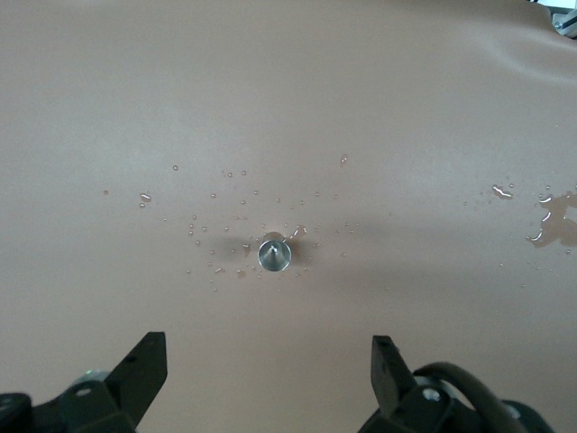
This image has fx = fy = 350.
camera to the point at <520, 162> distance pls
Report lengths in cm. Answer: Estimated at 63.0 centimetres.
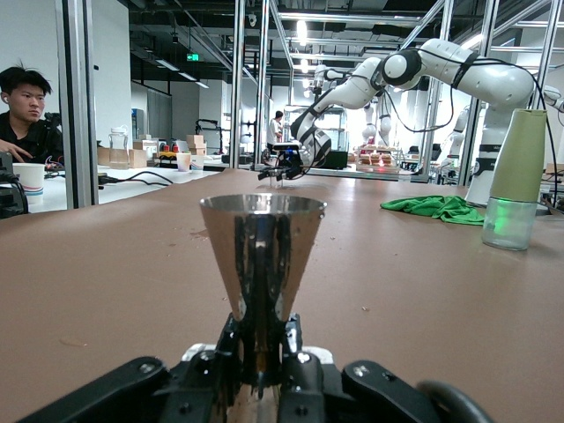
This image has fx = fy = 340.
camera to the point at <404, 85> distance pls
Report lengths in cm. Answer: Estimated at 111.2 centimetres.
